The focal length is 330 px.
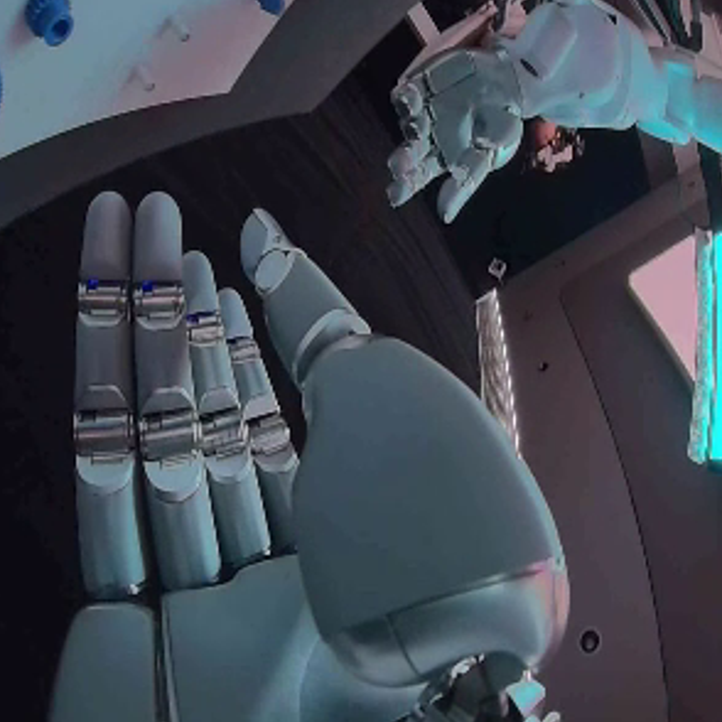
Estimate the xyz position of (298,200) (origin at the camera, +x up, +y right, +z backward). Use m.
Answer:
(0.466, -0.221, -1.124)

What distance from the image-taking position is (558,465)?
1.59 metres

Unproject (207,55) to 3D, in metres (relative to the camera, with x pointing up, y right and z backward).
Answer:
(0.223, -0.134, -0.229)

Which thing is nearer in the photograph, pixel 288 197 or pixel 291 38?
pixel 291 38

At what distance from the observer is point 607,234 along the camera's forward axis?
2.46m

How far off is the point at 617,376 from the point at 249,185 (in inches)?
82.03

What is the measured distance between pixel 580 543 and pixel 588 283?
172.8cm

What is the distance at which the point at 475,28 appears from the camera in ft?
3.72

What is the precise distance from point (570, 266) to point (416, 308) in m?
1.85

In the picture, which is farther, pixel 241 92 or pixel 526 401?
pixel 526 401

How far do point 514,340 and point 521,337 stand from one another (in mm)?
62

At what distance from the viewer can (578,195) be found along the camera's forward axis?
244.4 cm

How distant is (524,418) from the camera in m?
1.94

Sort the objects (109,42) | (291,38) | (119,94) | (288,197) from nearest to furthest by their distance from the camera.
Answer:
(109,42)
(119,94)
(291,38)
(288,197)

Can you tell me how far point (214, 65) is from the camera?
0.25 metres

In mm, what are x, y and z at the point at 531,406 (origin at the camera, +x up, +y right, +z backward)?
(-232, 1097, -1974)

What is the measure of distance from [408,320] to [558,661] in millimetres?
1375

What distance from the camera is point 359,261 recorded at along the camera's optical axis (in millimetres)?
1356

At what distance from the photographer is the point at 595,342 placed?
1.92 m

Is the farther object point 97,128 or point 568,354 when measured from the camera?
point 568,354

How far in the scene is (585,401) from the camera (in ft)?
5.67

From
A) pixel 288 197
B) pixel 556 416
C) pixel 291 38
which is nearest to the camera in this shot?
pixel 291 38

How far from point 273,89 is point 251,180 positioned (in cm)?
57.8
